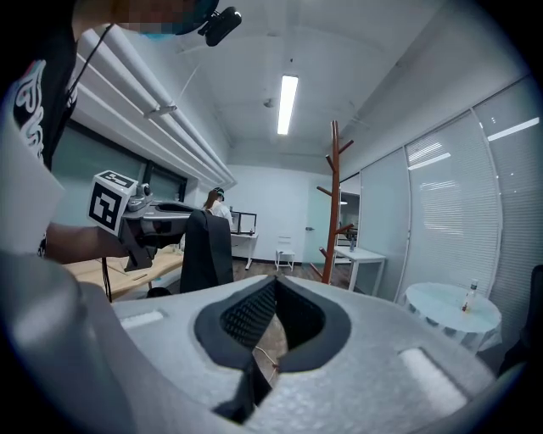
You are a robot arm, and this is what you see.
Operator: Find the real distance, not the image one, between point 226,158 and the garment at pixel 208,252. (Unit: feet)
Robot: My estimate is 12.1 feet.
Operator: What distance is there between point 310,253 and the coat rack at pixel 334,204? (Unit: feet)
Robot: Approximately 9.7 feet.
